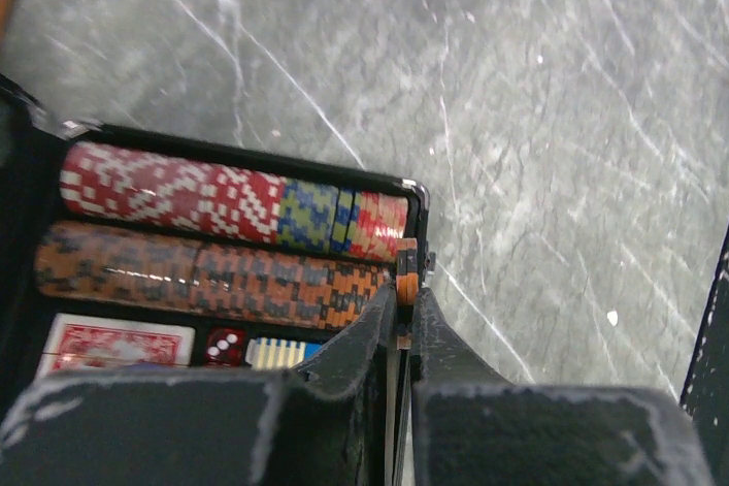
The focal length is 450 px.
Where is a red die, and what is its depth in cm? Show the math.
Pixel: (227, 341)
Endpoints: (206, 346), (243, 348)
Apparent size = sqrt((243 - 206)^2 + (348 - 346)^2) = 37 px
Actual size ≈ 1.9 cm
Depth = focal length * actual size / apparent size = 450 * 1.9 / 37 = 23.1 cm
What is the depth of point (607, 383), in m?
0.327
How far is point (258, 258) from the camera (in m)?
0.235
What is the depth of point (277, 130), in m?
0.300
